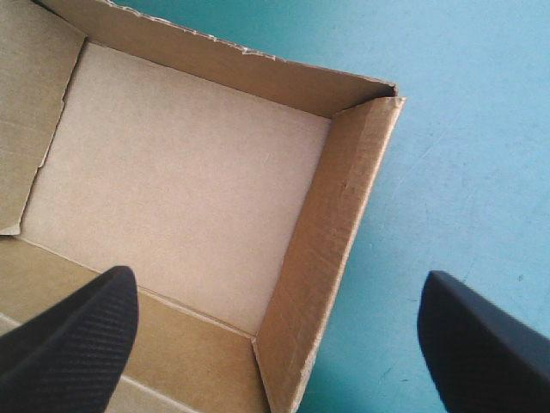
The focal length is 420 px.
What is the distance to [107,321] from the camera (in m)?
0.102

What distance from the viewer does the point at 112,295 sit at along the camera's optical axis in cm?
10.4

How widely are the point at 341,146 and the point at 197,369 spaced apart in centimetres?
15.9

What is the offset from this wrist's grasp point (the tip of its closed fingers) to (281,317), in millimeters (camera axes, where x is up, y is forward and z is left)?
(-51, 150, -3)

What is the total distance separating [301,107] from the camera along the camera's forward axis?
0.322 m

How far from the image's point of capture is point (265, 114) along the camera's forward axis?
332mm

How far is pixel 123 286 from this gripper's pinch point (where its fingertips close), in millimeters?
43

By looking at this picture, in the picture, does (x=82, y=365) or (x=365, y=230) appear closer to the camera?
(x=82, y=365)

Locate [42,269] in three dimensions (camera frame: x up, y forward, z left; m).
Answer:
(-0.060, 0.311, 0.168)

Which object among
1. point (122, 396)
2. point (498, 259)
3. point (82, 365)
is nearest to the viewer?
point (82, 365)

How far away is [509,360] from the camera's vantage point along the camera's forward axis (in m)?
0.080

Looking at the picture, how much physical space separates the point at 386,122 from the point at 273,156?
5.09 inches

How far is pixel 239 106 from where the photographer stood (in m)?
0.336

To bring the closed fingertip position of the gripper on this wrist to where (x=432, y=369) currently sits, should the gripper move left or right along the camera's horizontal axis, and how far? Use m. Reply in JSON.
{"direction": "right", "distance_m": 0.041}

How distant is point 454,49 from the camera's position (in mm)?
316

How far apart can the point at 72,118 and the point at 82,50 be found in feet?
0.189

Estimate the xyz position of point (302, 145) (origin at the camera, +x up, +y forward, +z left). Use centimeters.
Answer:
(3.1, 32.7, -2.2)

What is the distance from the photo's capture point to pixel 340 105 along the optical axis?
11.00 inches

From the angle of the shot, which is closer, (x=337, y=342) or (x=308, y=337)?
(x=308, y=337)

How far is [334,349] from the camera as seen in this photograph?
12.43 inches

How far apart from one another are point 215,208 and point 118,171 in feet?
0.285

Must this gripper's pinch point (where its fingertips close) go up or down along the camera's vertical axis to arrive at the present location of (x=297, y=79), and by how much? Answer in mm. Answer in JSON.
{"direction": "up", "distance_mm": 96}

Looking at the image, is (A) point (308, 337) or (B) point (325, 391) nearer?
(A) point (308, 337)

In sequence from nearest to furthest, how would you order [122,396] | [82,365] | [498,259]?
[82,365], [122,396], [498,259]

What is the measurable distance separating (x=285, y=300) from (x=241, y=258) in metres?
0.064

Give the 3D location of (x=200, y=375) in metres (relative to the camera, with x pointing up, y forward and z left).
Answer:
(-0.107, 0.242, 0.042)

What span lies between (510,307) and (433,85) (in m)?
0.167
